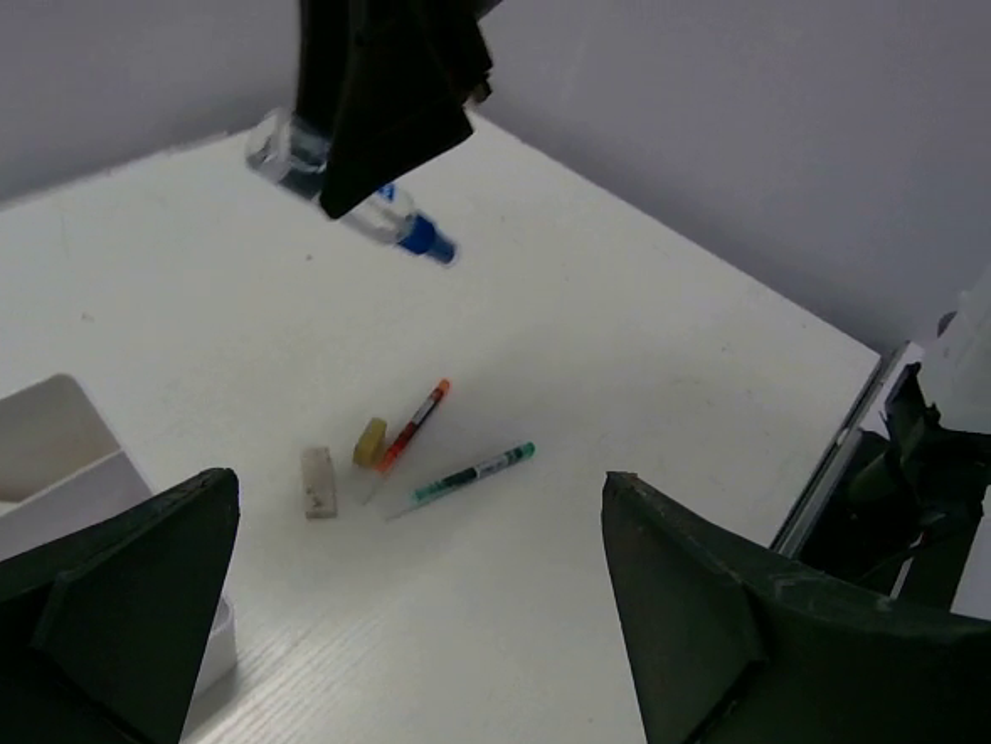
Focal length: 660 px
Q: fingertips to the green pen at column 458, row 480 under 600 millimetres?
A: yes
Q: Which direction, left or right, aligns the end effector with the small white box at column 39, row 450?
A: left
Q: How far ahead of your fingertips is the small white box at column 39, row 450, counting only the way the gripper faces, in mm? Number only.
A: 128
